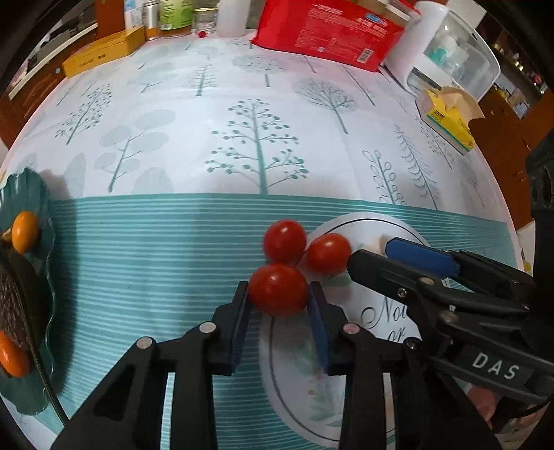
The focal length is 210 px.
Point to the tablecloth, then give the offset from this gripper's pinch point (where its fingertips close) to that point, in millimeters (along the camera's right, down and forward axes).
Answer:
(145, 263), offset (-84, -16, -11)

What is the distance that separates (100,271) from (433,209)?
0.324 m

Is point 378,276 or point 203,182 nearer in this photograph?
point 378,276

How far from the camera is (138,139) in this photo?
15.2 cm

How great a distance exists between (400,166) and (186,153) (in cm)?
22.5

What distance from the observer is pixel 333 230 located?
15.7 cm

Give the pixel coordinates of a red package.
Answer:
[329, 32]

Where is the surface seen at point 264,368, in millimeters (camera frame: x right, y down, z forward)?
(-7, 82, 112)

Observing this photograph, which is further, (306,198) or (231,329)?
(306,198)

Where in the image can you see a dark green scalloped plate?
[32, 188]

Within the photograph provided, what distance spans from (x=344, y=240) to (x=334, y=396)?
0.109 meters

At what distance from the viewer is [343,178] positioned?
7.05 inches

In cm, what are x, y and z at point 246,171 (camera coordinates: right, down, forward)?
(-2.3, -4.9, 16.0)

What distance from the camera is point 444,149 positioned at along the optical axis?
0.275 m

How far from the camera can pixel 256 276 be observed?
106 mm

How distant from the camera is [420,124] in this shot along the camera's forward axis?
28.2cm

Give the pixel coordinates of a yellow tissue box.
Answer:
[447,119]

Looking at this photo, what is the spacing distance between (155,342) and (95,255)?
97 millimetres

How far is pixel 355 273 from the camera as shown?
0.368 feet

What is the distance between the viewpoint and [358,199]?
17.4 centimetres

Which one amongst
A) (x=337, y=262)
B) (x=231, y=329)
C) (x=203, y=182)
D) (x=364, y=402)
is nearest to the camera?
(x=364, y=402)
